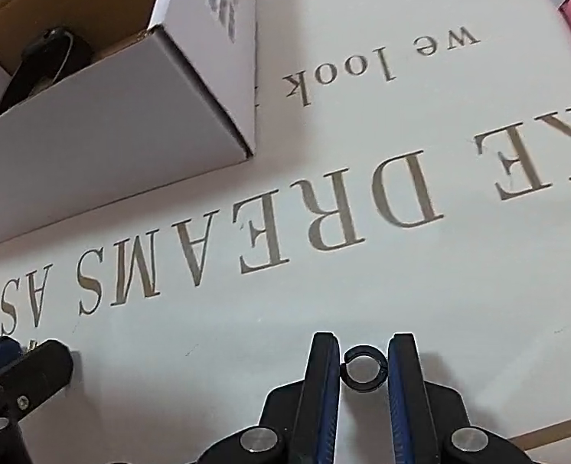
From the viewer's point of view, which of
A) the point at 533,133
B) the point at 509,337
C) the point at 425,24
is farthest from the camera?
the point at 425,24

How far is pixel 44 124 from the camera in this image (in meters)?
0.149

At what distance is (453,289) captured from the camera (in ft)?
0.442

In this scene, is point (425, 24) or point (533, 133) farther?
point (425, 24)

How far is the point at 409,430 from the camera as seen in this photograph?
78mm

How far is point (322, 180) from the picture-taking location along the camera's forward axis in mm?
166

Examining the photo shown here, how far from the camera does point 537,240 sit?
0.130 meters

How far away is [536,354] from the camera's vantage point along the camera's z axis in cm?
11.8

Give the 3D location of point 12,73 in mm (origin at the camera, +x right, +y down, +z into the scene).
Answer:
(-183, -101, 260)

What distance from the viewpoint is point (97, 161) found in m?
0.172

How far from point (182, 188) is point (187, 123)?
0.120 ft

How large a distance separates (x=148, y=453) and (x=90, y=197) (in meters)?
0.109

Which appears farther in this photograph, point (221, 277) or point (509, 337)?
point (221, 277)

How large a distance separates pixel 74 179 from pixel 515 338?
0.173m

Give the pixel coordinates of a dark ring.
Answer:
(364,367)

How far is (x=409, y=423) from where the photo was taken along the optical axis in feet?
0.265

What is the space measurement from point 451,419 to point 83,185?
167 millimetres

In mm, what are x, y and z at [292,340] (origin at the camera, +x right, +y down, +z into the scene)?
(2, 34, 147)
